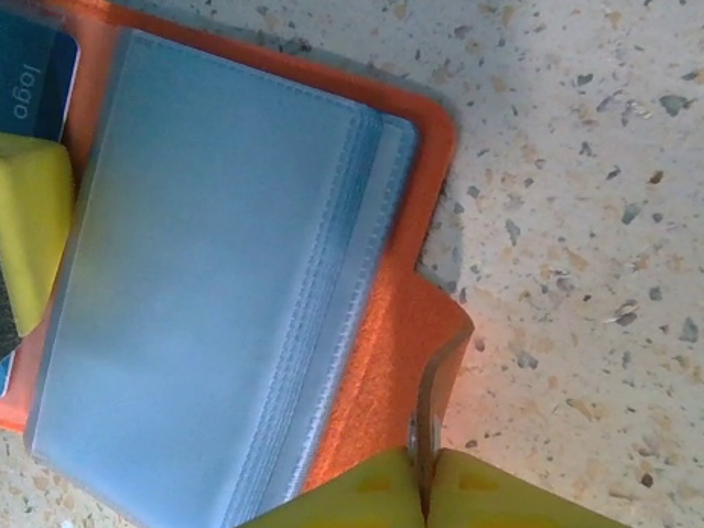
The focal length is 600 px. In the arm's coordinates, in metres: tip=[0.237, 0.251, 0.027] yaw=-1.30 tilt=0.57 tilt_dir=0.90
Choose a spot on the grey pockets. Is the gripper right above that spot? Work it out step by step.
Grey pockets: at (196, 306)
Where the gripper would land: (460, 452)
Error right in the image ≈ -0.052 m
Error up in the image ≈ 0.027 m
Image right, in the arm's axes = (cos(yaw), sin(yaw)) = (cos(-1.30), sin(-1.30)) = (0.267, -0.964)
Image up, in the arm's axes = (-sin(yaw), cos(yaw)) = (0.964, 0.267)
Move = error right · image right + error up · image up = -0.052 · (0.267, -0.964) + 0.027 · (0.964, 0.267) = (0.012, 0.057) m
Goal = tip + move = (0.237, 0.251) + (0.012, 0.057) = (0.249, 0.308) m
Length of the move = √(0.012² + 0.057²) = 0.058 m
Lined up (within 0.02 m)? 0.058 ≥ 0.02, so no
